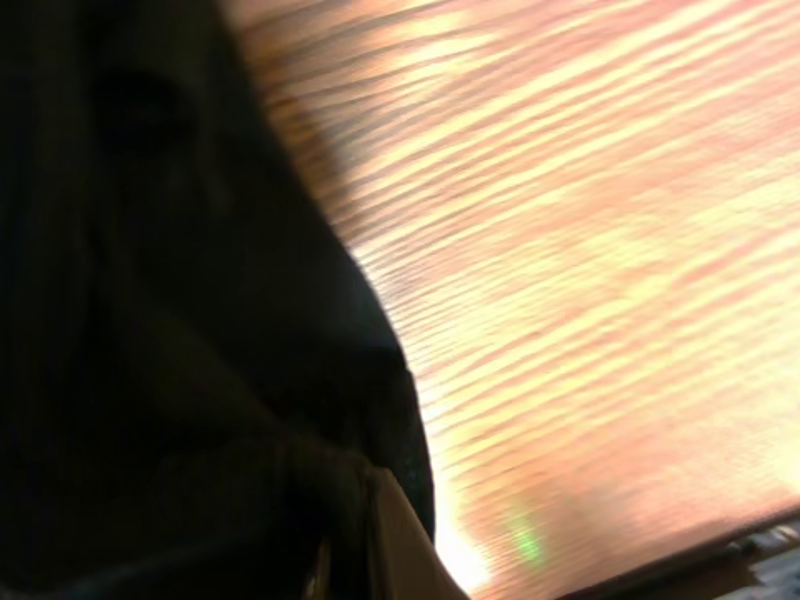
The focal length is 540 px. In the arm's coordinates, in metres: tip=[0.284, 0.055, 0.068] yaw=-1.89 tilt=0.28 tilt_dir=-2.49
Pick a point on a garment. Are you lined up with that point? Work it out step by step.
Garment: pixel (115, 384)
Where the gripper would land: (289, 285)
Offset right in the picture ≈ -0.052 m
Offset up in the picture ≈ -0.024 m
Picture right, in the arm's axes = (cos(yaw), sin(yaw)) = (cos(-1.89), sin(-1.89)) = (-0.314, -0.949)
Picture up, in the arm's axes = (-sin(yaw), cos(yaw)) = (0.949, -0.314)
Move = offset right × picture right + offset up × picture up = -0.052 × (-0.314, -0.949) + (-0.024) × (0.949, -0.314) = (-0.006, 0.057) m
New position = tip + move = (0.284, 0.055) + (-0.006, 0.057) = (0.278, 0.112) m
Length of the move = √((-0.006)² + 0.057²) = 0.057 m
Lined up (within 0.02 m)? 0.057 ≥ 0.02, so no
